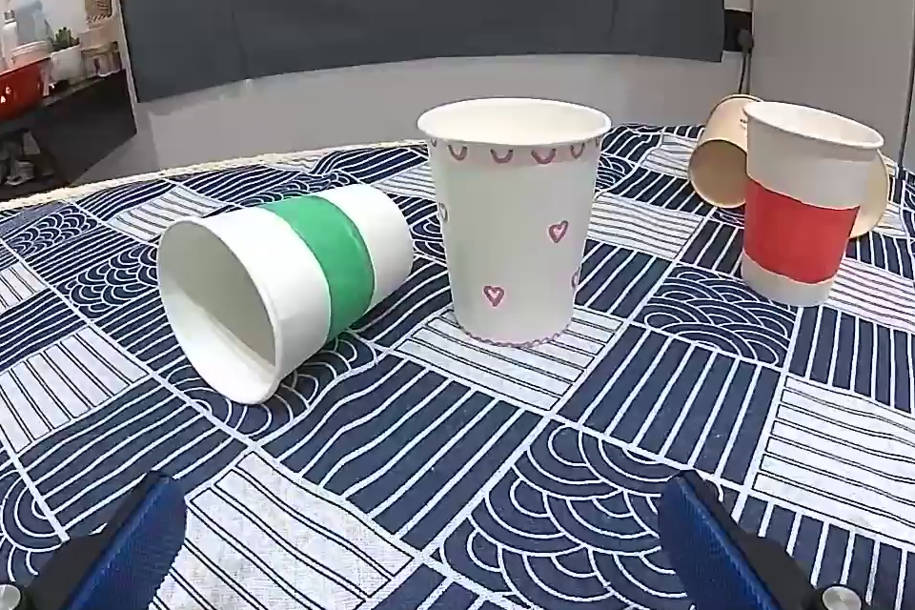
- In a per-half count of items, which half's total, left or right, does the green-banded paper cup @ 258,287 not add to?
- Right
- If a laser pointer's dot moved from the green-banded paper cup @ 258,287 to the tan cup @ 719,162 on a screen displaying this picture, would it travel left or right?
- Right
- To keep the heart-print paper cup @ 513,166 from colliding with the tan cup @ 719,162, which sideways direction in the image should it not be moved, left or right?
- Right
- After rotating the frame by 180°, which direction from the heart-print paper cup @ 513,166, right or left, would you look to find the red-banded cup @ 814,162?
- Left
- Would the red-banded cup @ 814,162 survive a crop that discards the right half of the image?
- No
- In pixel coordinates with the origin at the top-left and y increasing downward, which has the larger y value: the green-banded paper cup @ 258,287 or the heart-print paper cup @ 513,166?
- The green-banded paper cup
